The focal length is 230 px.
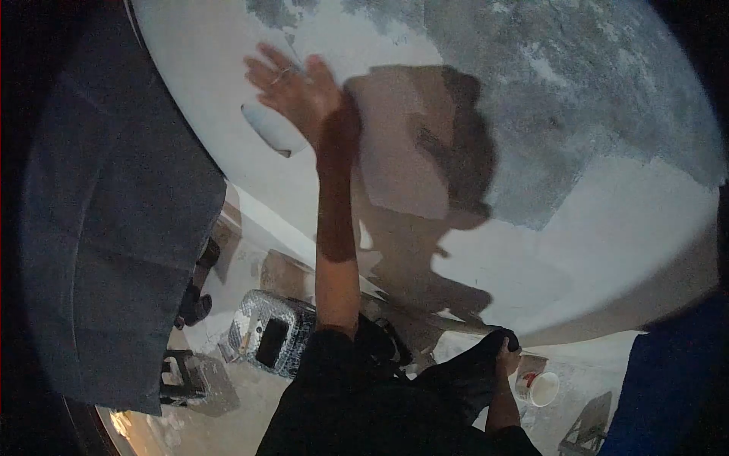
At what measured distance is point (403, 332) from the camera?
1.04 meters

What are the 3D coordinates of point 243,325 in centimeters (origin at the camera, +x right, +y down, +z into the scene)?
(-48.6, 31.8, 70.5)

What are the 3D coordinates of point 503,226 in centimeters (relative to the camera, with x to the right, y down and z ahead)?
(16.1, -1.4, 26.9)

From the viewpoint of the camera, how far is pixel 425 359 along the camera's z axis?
1.00 meters

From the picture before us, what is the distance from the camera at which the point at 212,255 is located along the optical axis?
4.209 feet

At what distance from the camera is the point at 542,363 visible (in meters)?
0.91

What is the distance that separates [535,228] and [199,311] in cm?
171.6

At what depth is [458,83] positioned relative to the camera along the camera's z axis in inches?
5.76

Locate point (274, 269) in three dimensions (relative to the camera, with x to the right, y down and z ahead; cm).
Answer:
(-58.7, 18.0, 124.2)

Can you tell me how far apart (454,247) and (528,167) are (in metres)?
0.21

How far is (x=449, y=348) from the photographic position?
101.3 centimetres

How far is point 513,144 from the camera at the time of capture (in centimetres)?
16.9

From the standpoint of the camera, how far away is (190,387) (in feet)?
2.78

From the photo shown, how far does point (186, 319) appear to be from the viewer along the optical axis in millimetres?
1108

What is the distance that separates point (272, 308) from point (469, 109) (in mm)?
810

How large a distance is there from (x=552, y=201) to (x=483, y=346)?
61.6 centimetres

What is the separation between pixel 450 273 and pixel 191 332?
5.308 feet
